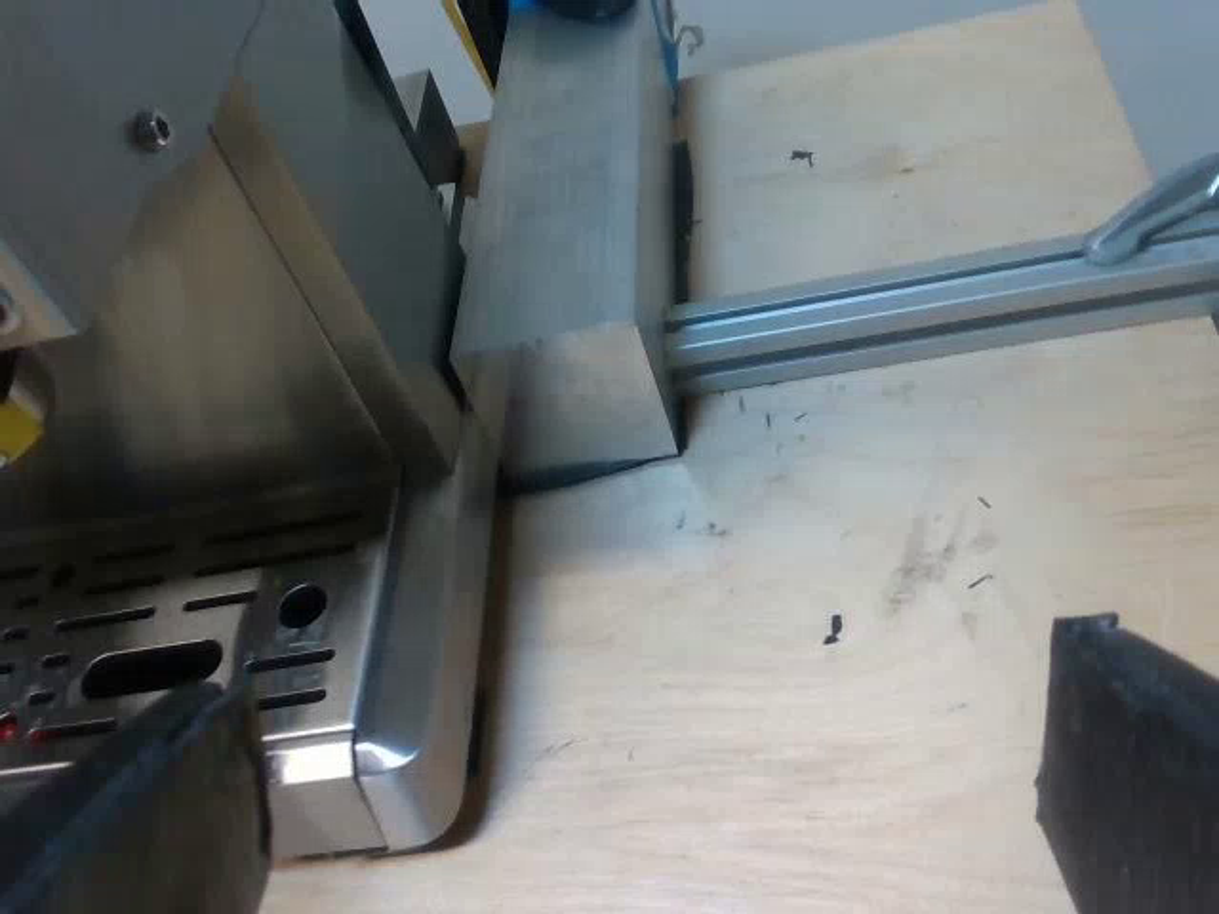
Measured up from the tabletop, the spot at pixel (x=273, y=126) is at 20cm.
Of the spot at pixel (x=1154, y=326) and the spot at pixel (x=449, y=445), the spot at pixel (x=449, y=445) is higher.
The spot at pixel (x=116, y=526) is 6cm above the tabletop.
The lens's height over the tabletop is 36cm.
